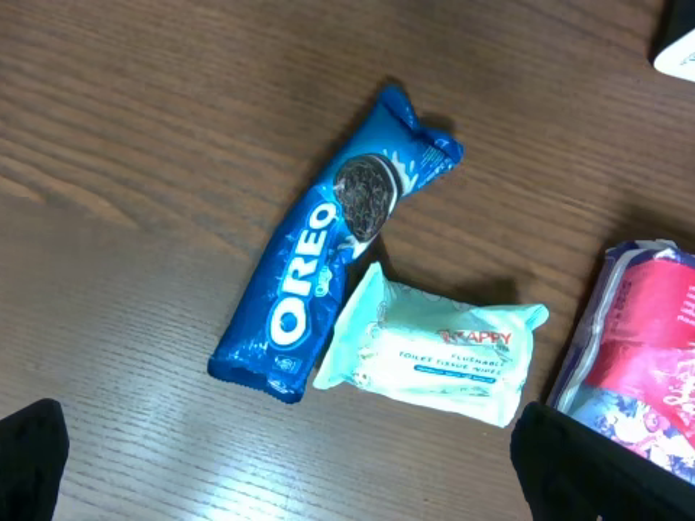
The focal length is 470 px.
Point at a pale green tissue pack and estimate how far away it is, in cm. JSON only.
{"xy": [426, 349], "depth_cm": 26.1}
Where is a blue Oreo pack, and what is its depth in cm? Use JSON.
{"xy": [397, 154], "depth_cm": 26.2}
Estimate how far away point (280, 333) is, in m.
0.270
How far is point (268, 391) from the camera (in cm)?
28.7
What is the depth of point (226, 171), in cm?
29.0
